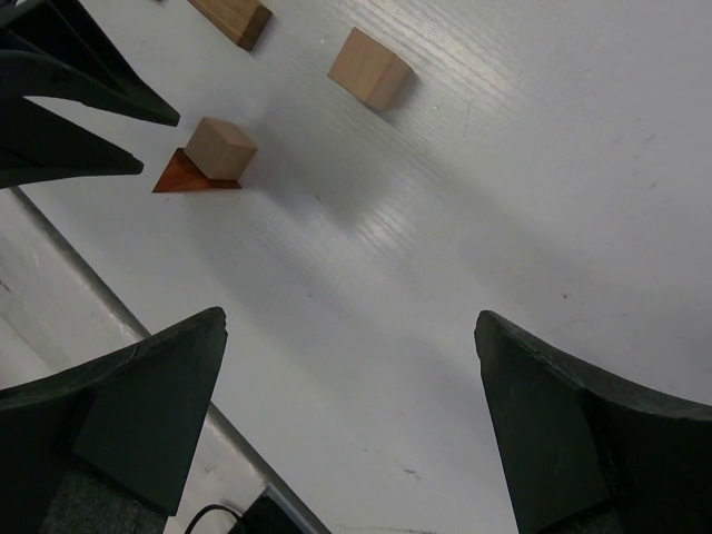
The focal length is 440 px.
**If you measured from the camera, would the wedge at (184, 177) or the surface at (210, 385) be closer?
(a) the surface at (210, 385)
(b) the wedge at (184, 177)**
a

**If you measured from the camera, would the surface at (121, 467) or the cube at (220, 148) be closer?
(a) the cube at (220, 148)
(b) the surface at (121, 467)**
b

**If you measured from the camera, would the surface at (633, 73) or the surface at (142, 134) be closer?
(a) the surface at (633, 73)
(b) the surface at (142, 134)**
a

**If you measured from the camera, would the surface at (629, 463) or the surface at (502, 122) be closer?
(a) the surface at (502, 122)
(b) the surface at (629, 463)**
b

**Distance of the surface at (451, 136) from the lens?
(a) 25.0 cm
(b) 45.5 cm
(c) 13.7 cm**
a

**Give me the direct distance from the cube at (220, 148) to the wedge at (184, 177).
(a) 4.2 cm
(b) 8.4 cm**
a

**Estimate, in the real 3D scene, the distance from the surface at (502, 122) to the surface at (121, 467).
(a) 100.4 cm
(b) 22.8 cm
(c) 47.9 cm
(d) 210.4 cm**
b

